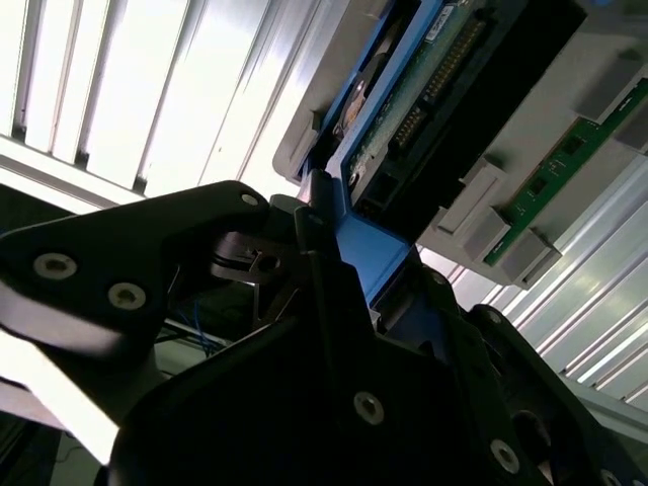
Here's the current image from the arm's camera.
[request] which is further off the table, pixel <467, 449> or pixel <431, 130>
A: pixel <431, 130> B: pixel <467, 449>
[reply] B
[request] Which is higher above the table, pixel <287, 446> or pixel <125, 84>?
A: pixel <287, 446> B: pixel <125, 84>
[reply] A
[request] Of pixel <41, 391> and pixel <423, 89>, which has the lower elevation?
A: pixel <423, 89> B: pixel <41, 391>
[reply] A
